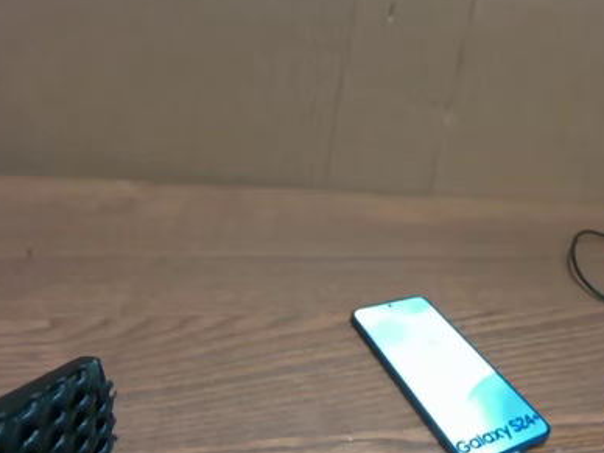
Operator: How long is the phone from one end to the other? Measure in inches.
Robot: 6.0 in
